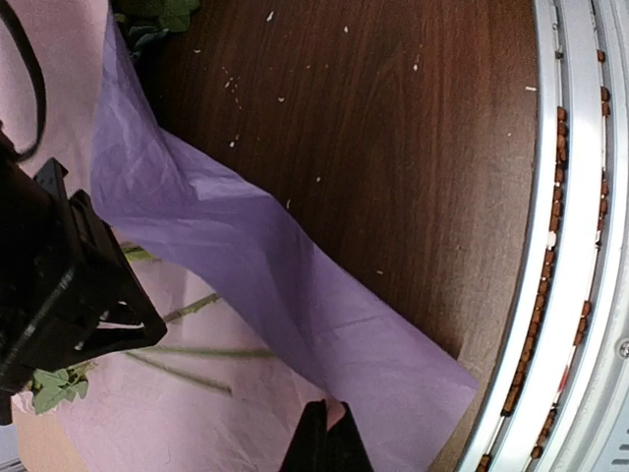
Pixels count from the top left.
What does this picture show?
Black gripper parts are over sheets of purple and pink wrapping paper with green stems, on a dark brown wood-look surface beside curved silvery rails.
what depth is the table at <393, 147> at
[millimeters] Answer in JSON.
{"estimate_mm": 175}
Checking: how far is the paper at <246, 256> from the table at <393, 147> (millimeters)? Answer in JSON.
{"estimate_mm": 101}
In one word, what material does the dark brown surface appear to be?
Wood
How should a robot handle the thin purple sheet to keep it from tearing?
Grip an edge lightly, pull slowly
